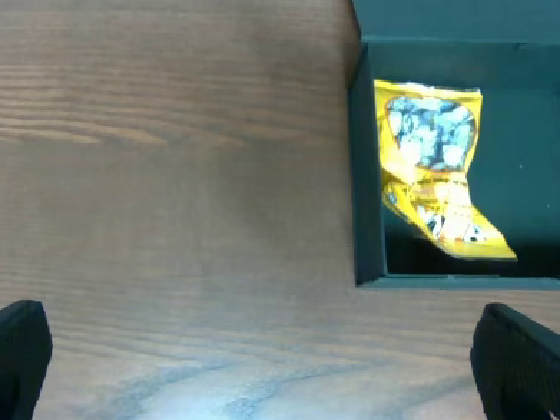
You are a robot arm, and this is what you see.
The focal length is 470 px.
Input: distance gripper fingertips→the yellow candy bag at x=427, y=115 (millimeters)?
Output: 330
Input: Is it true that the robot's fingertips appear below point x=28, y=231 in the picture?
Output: yes
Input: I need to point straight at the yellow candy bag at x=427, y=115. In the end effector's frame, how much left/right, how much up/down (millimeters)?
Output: right: 141; down: 61
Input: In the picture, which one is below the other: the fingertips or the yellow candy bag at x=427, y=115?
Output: the fingertips
